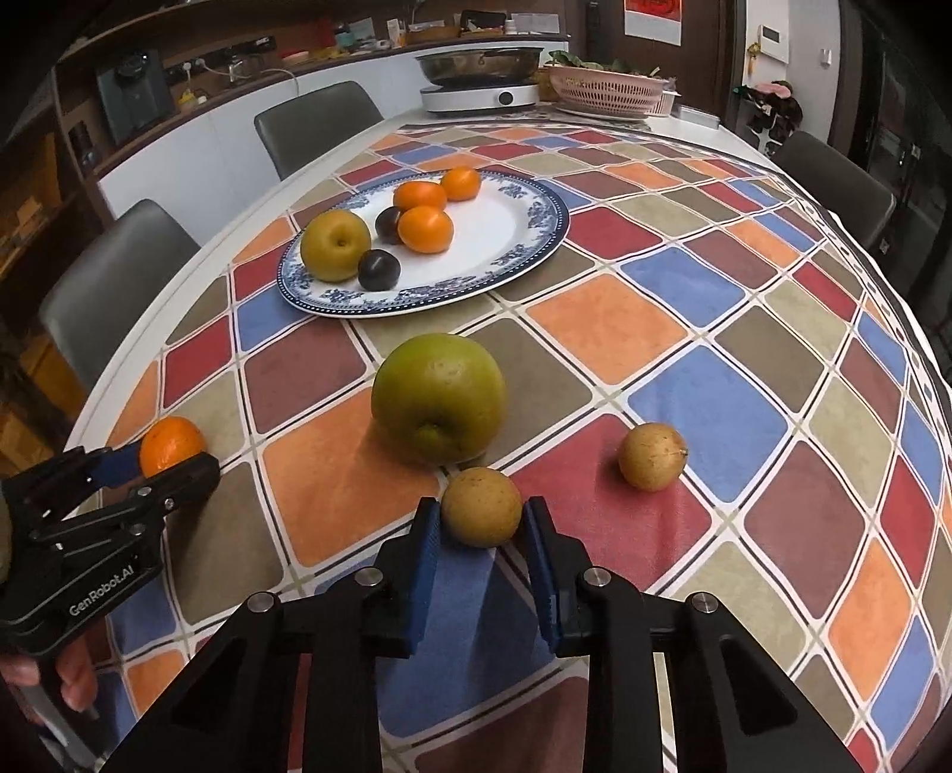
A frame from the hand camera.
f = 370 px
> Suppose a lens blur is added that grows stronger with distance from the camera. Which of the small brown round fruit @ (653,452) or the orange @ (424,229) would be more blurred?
the orange
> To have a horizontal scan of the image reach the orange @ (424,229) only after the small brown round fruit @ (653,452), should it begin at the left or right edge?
right
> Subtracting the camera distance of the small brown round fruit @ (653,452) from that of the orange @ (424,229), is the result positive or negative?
positive
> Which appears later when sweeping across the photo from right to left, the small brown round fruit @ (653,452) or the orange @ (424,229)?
the orange
